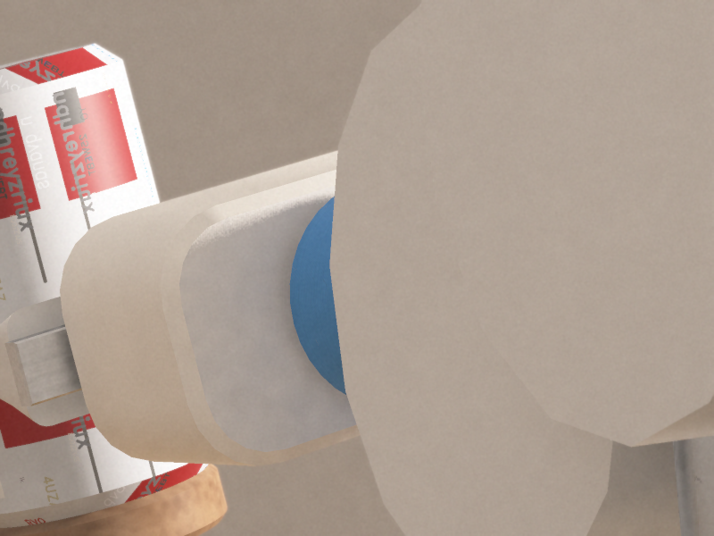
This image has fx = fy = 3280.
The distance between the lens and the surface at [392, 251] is 23.7 inches.
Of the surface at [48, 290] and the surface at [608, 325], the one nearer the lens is the surface at [608, 325].
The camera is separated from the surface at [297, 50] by 148.4 inches.
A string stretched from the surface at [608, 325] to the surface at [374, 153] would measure 4.9 inches.
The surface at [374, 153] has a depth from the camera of 23.8 inches.
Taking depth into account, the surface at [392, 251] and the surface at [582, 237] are 4.4 inches apart.
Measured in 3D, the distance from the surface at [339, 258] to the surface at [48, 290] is 9.1 inches.
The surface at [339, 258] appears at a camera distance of 24.5 inches.
